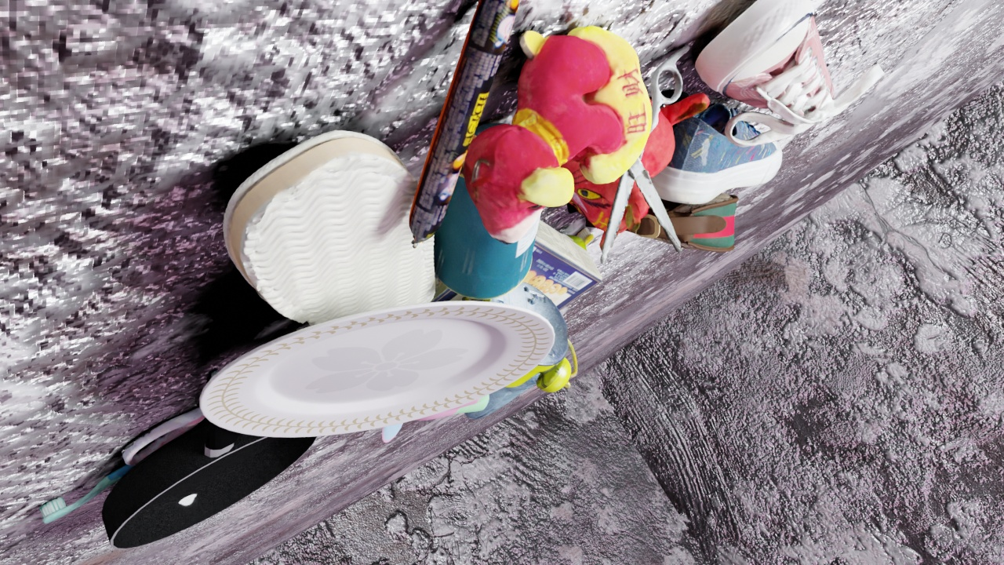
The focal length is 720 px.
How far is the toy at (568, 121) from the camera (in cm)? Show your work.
Opposite edges: (524, 32), (523, 236)
Physical span across the view ≈ 11.3 cm
Apparent span = sqrt((524 - 523)^2 + (236 - 32)^2) = 204 px
Depth = focal length * physical span / apparent span = 720 * 11.3 / 204 = 39.9 cm
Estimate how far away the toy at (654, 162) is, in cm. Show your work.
Opposite edges: (574, 181), (709, 103)
Physical span across the view ≈ 11.7 cm
Apparent span = sqrt((709 - 574)^2 + (181 - 103)^2) = 156 px
Depth = focal length * physical span / apparent span = 720 * 11.7 / 156 = 54.0 cm
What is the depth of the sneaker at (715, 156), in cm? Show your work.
Opposite edges: (654, 176), (774, 176)
Physical span across the view ≈ 11.7 cm
Apparent span = 774 - 654 = 120 px
Depth = focal length * physical span / apparent span = 720 * 11.7 / 120 = 70.2 cm
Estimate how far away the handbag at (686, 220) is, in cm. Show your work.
Opposite edges: (627, 230), (735, 238)
Physical span across the view ≈ 10.9 cm
Apparent span = sqrt((735 - 627)^2 + (238 - 230)^2) = 108 px
Depth = focal length * physical span / apparent span = 720 * 10.9 / 108 = 72.7 cm
